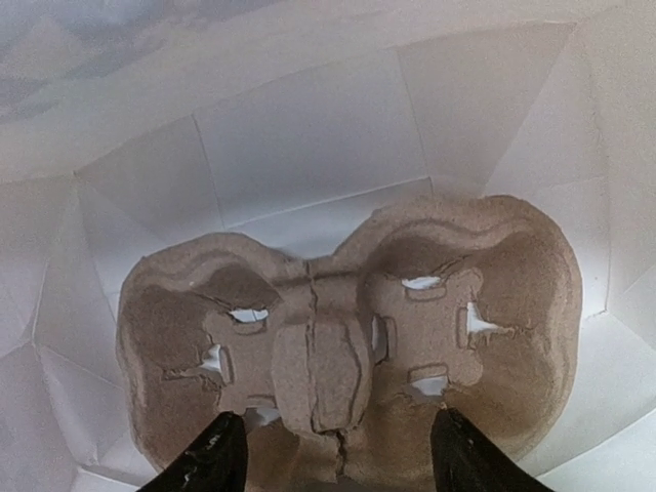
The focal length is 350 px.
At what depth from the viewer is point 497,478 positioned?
54 millimetres

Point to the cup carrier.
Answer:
(411, 297)

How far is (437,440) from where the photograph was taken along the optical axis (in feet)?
0.29

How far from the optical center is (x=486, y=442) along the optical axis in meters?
0.07

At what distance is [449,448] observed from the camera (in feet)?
0.25

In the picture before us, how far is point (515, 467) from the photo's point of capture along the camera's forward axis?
5.7 centimetres

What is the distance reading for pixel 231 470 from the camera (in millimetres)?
77
